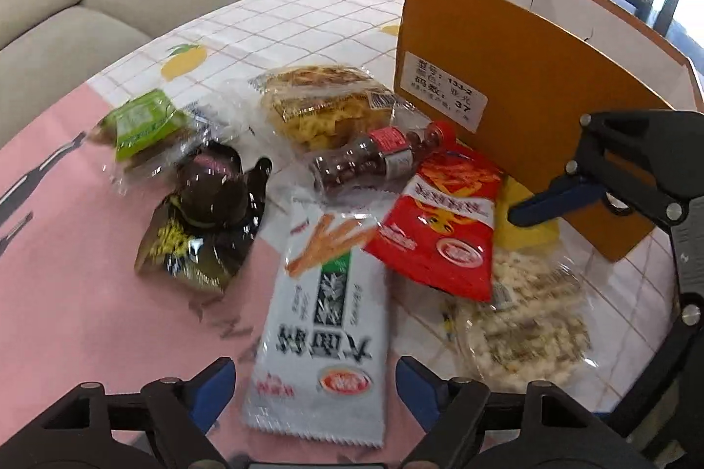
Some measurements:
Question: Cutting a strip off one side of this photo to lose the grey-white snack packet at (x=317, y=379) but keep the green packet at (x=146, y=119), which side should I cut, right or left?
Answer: Right.

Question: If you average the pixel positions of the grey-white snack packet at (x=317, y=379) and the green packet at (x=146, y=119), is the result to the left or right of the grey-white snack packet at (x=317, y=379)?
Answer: Left.

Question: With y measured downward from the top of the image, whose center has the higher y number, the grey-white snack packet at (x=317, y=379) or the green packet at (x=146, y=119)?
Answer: The grey-white snack packet.

